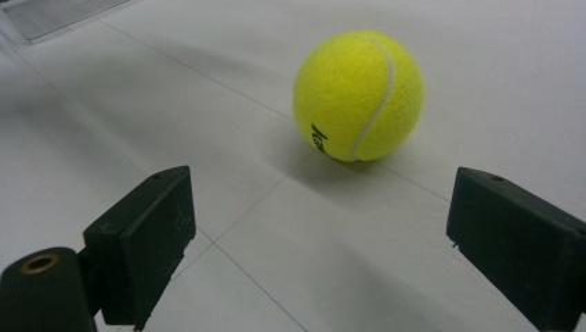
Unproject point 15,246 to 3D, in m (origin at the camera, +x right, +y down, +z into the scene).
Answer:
(-0.150, 0.044, 0.162)

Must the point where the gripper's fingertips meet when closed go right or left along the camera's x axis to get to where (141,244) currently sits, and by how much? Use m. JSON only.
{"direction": "left", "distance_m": 0.042}

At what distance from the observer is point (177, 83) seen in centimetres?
25.1

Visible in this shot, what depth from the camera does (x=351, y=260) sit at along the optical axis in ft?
0.457

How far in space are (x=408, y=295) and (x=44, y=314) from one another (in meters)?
0.123

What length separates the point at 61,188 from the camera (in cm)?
18.6

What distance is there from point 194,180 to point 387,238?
0.114m

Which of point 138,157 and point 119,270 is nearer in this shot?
point 119,270

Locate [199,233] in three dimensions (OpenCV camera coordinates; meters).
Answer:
(-0.048, 0.035, 0.156)

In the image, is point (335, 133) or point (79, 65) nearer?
point (335, 133)

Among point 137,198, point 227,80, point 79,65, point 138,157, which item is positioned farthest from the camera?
point 79,65

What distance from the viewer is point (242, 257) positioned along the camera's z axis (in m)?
0.146

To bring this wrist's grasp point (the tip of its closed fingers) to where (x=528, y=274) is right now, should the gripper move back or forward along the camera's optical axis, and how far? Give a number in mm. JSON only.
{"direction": "back", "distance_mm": 55}

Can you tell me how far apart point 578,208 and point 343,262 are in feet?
0.384

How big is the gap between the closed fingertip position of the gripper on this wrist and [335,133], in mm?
38

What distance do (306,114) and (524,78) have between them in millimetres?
174

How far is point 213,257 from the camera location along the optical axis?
14.7 cm

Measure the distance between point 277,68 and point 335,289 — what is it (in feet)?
0.601

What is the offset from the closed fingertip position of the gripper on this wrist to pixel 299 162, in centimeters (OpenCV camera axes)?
(-0.5, -0.8, 6.9)

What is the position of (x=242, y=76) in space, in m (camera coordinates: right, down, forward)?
(-0.041, -0.073, 0.248)

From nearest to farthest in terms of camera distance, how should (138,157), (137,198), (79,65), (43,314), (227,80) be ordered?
1. (43,314)
2. (137,198)
3. (138,157)
4. (227,80)
5. (79,65)

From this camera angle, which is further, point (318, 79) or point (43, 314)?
point (318, 79)

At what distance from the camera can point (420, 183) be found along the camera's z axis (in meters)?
0.163

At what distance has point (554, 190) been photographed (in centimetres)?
15.2

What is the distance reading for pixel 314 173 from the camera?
17.5 cm

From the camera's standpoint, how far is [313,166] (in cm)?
17.8
